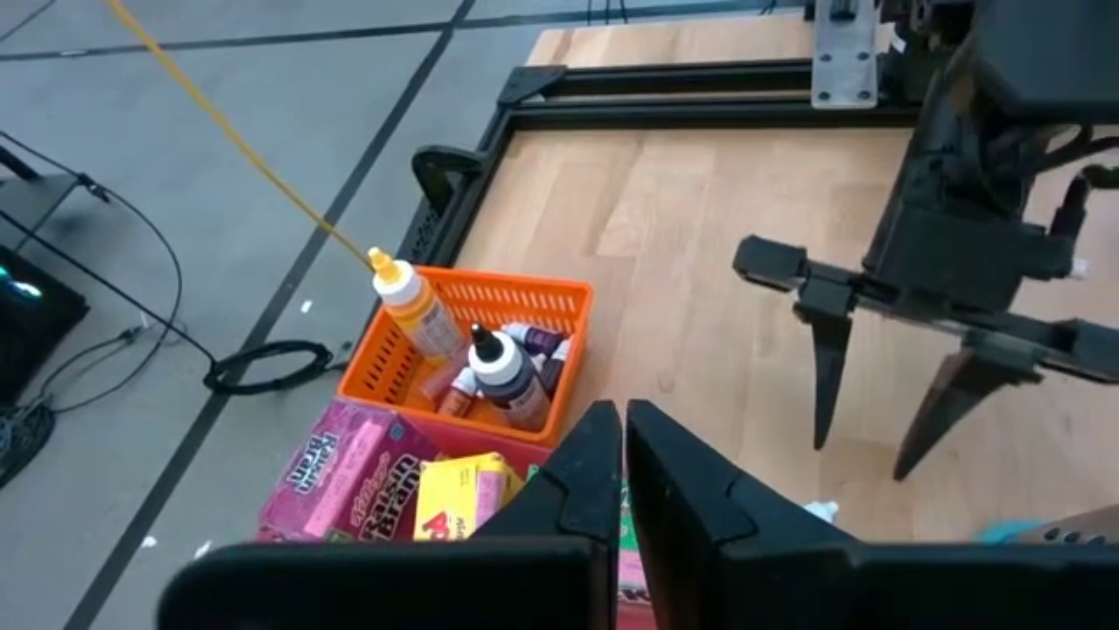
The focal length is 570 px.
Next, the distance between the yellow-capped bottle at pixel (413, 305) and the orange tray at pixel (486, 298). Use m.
About 0.061 m, straight-line.

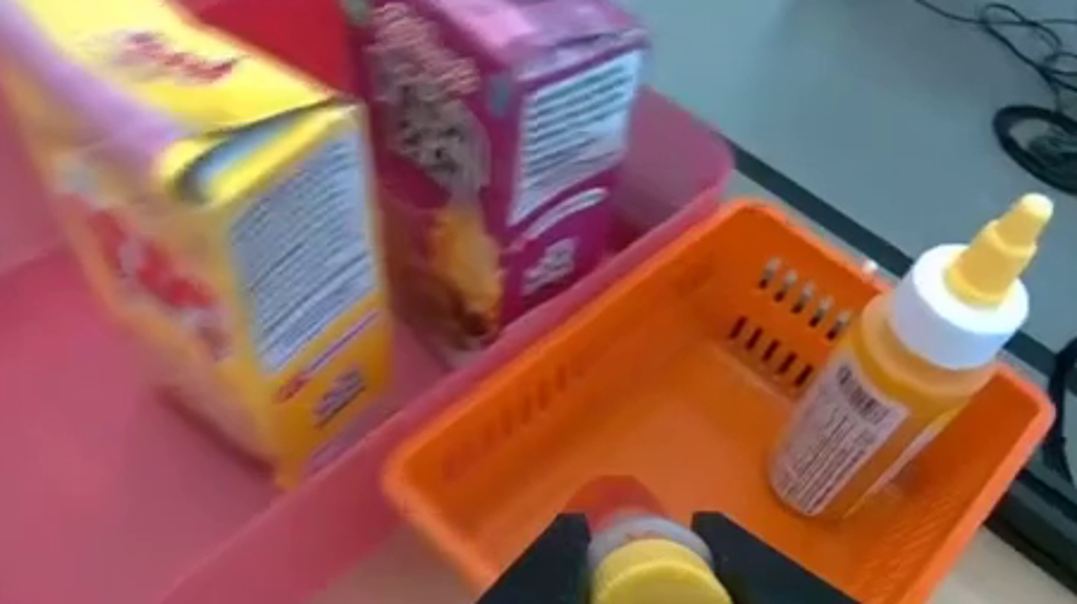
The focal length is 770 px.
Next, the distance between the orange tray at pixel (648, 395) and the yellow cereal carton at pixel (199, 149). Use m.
About 0.166 m, straight-line.

